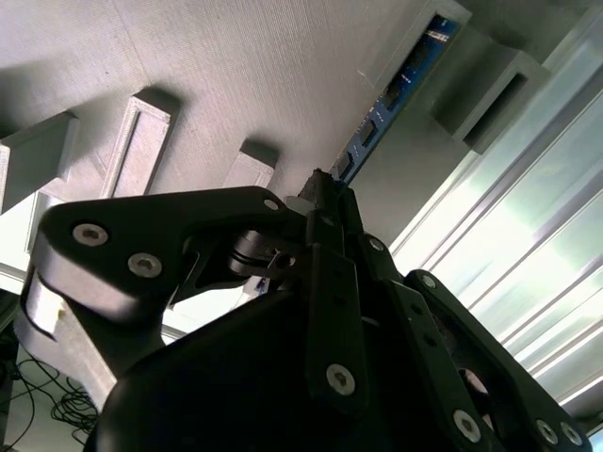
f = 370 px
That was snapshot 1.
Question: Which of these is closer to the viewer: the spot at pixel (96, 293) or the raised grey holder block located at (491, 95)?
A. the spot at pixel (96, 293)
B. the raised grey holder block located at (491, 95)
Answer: A.

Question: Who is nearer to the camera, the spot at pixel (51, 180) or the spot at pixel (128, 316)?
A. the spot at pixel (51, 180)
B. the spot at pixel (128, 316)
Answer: B.

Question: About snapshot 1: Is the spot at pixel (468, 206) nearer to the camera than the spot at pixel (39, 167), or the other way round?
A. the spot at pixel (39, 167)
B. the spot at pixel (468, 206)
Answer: A.

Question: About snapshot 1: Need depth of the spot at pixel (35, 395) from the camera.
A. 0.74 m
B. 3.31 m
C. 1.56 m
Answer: C.

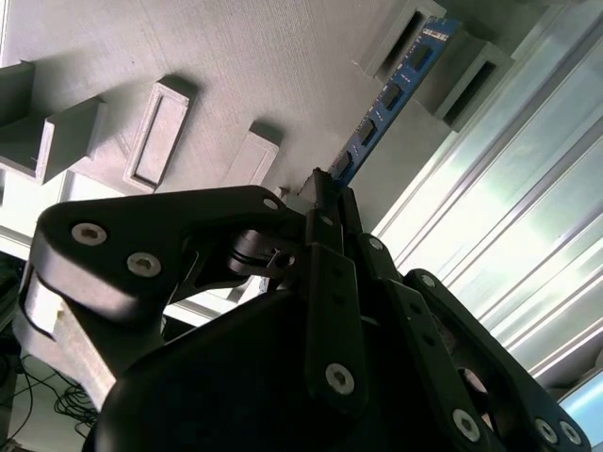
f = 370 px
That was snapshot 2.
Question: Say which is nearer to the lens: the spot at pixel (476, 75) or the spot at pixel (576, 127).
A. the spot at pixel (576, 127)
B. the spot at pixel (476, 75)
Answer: B.

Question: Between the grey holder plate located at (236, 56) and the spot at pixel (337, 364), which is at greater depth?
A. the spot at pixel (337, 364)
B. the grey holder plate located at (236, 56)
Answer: B.

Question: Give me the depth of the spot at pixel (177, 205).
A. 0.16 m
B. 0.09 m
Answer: B.

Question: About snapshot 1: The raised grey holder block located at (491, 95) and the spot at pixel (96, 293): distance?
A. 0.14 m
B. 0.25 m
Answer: A.

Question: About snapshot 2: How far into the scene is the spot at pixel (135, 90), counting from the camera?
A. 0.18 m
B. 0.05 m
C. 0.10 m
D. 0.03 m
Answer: A.

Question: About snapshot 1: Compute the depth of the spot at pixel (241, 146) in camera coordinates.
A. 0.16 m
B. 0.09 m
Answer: A.

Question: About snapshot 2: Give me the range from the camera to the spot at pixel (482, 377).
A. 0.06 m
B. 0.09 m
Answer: B.

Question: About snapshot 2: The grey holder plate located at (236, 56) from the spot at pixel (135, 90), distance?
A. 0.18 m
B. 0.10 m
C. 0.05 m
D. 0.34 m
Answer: C.

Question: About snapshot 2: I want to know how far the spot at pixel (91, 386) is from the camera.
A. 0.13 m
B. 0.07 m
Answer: B.

